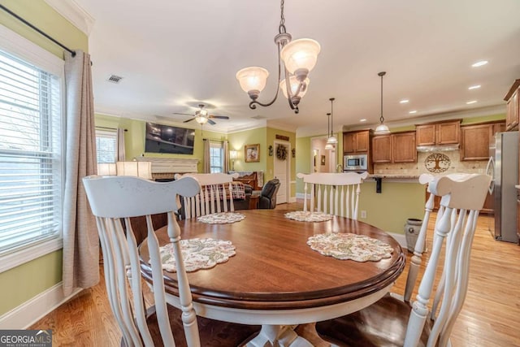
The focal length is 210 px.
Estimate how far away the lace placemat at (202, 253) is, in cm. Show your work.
Edge pixels: (161, 259), (235, 248)
True span ≈ 32.2 cm
Span in pixels = √((235 - 161)² + (259 - 248)²) = 75 px
Distance = focal length · true span / span in pixels = 210 · 32.2 / 75 = 90.2 cm
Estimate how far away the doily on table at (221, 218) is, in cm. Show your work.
Edge pixels: (197, 220), (245, 215)
True span ≈ 35.9 cm
Span in pixels = √((245 - 197)² + (220 - 215)²) = 48 px
Distance = focal length · true span / span in pixels = 210 · 35.9 / 48 = 157.1 cm
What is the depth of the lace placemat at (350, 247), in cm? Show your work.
Edge pixels: (307, 241), (393, 252)
True span ≈ 40.0 cm
Span in pixels = √((393 - 307)² + (252 - 241)²) = 87 px
Distance = focal length · true span / span in pixels = 210 · 40.0 / 87 = 96.6 cm
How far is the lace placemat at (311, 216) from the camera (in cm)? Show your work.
Edge pixels: (284, 215), (332, 218)
True span ≈ 36.1 cm
Span in pixels = √((332 - 284)² + (218 - 215)²) = 48 px
Distance = focal length · true span / span in pixels = 210 · 36.1 / 48 = 157.9 cm
